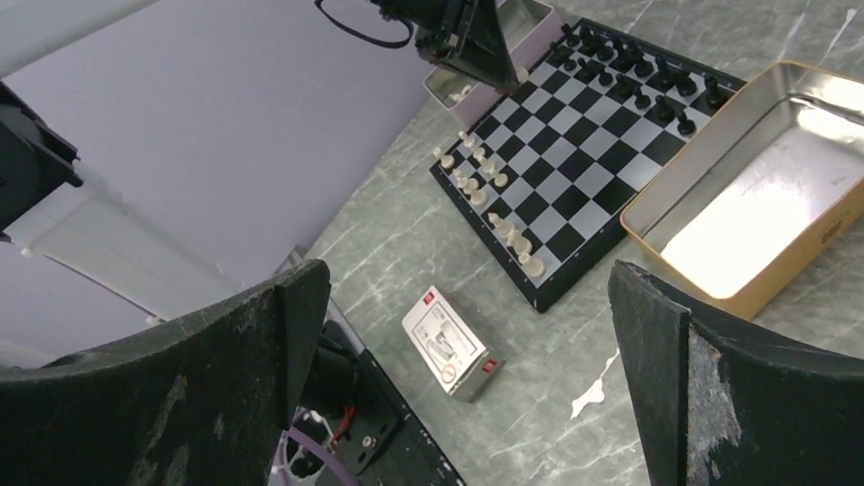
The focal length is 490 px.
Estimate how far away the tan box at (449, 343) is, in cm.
47.2
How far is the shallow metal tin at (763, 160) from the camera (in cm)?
37.3
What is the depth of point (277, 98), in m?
0.676
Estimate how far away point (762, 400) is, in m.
0.067
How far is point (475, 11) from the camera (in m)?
0.437
